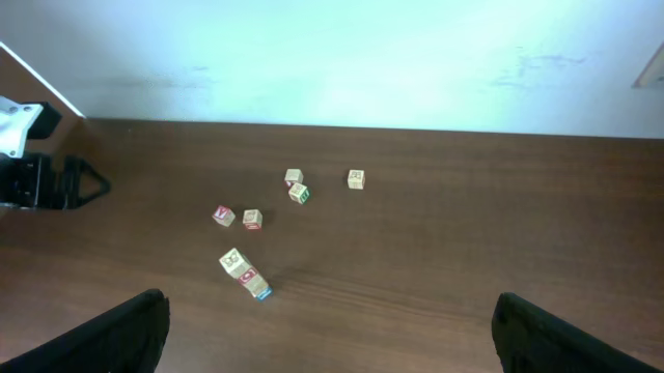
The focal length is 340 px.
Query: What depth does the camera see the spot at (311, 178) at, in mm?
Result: 764 millimetres from the camera.
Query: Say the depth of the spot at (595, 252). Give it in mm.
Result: 576 millimetres, roughly.
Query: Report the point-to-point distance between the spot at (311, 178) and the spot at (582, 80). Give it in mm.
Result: roughly 557 millimetres
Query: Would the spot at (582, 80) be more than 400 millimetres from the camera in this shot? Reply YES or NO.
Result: YES
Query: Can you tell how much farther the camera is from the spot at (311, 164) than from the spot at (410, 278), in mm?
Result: by 185 millimetres
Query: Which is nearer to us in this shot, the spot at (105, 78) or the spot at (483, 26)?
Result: I'd say the spot at (483, 26).
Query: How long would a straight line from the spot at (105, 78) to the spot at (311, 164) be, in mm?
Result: I'd say 598 millimetres.
